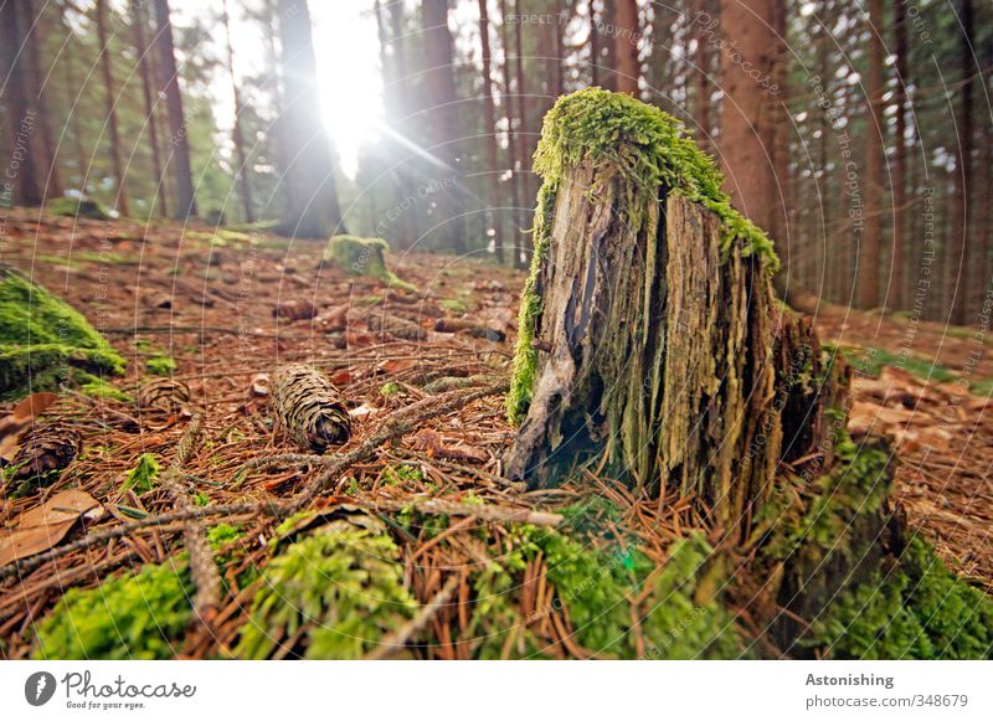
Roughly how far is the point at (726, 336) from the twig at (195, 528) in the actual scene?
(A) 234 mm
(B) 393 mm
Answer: B
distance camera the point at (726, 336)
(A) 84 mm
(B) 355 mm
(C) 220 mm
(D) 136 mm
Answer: B
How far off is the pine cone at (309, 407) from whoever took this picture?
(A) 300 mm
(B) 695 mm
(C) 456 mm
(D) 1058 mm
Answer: C
